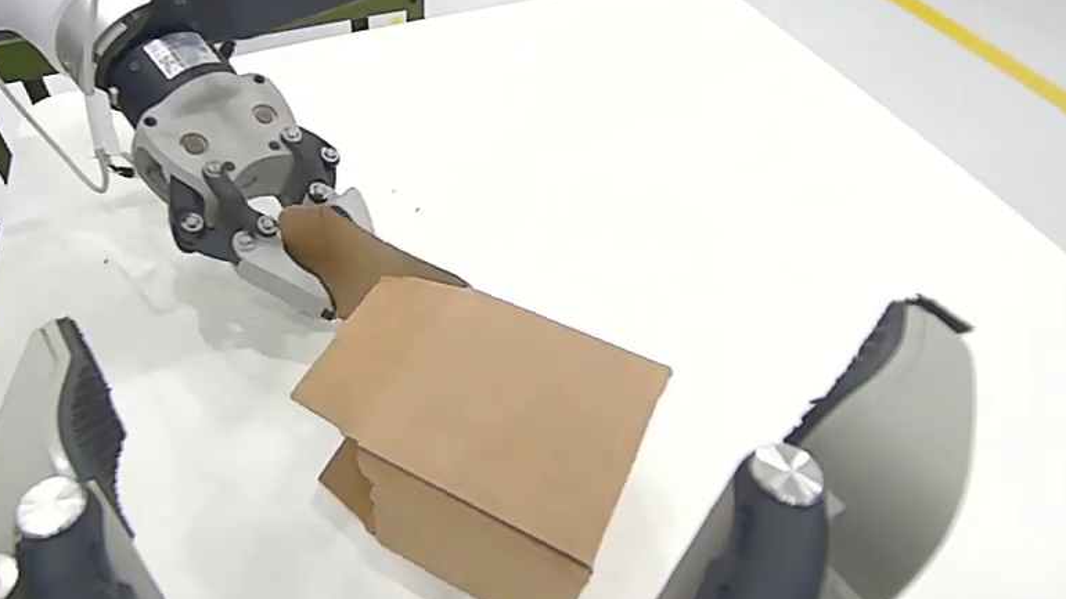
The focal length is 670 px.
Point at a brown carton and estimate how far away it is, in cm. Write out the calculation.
Pixel: (490, 425)
Edge pixels: (303, 379), (613, 506)
Size in pixels = sqrt((613 - 303)**2 + (506 - 379)**2) = 335 px
True size ~ 11.3 cm
Distance from the camera = focal length * true size / size in pixels = 670 * 11.3 / 335 = 22.6 cm
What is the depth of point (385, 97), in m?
0.486
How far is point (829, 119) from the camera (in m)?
0.445
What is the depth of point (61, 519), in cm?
8.0
